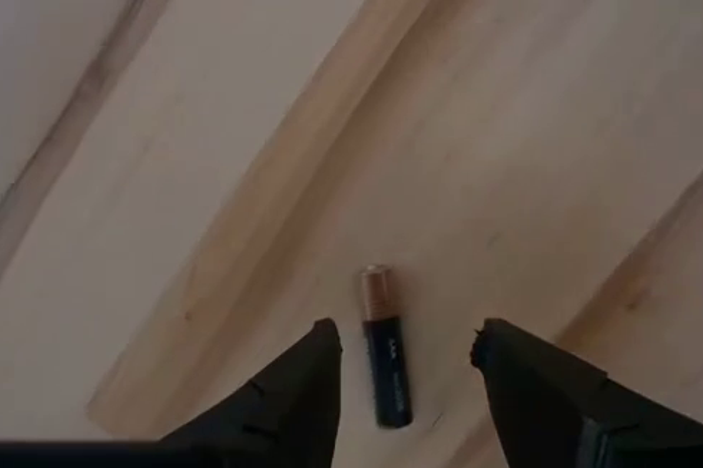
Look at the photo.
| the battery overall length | 45 mm |
